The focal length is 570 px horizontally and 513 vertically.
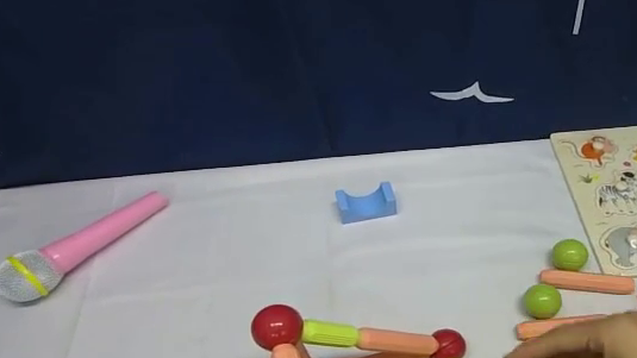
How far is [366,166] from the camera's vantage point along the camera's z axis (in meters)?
0.667

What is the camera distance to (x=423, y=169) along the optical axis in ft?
2.147

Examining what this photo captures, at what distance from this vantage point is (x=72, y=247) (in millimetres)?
606

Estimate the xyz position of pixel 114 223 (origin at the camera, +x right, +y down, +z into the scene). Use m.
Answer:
(-0.210, 0.053, 0.632)

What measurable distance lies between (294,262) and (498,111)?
293mm

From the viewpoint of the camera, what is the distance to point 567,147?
2.091 ft

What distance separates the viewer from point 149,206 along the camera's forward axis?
65.0 centimetres

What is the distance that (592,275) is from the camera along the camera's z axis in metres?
0.502

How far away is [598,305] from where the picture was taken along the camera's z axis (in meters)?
0.487

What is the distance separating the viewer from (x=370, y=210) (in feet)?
1.964

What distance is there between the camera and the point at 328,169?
672 millimetres

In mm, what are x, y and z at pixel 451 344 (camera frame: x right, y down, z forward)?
(114, 158, 466)

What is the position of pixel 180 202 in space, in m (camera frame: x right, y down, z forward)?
(-0.152, 0.030, 0.669)
